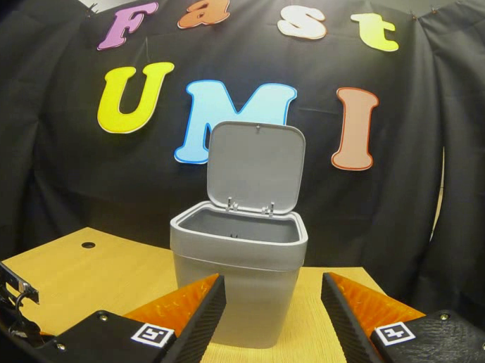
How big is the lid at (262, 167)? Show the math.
Physical size: about 19.0 cm
Edges: (208, 163), (301, 171)
Apparent size = sqrt((301 - 208)^2 + (171 - 163)^2) = 93 px
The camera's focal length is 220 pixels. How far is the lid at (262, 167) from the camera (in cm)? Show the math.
Depth = focal length * physical size / apparent size = 220 * 19.0 / 93 = 44.9 cm
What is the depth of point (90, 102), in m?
0.602
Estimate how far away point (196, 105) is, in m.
0.616
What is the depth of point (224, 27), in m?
0.621
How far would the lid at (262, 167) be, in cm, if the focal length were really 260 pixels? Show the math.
Depth = focal length * physical size / apparent size = 260 * 19.0 / 93 = 53.1 cm
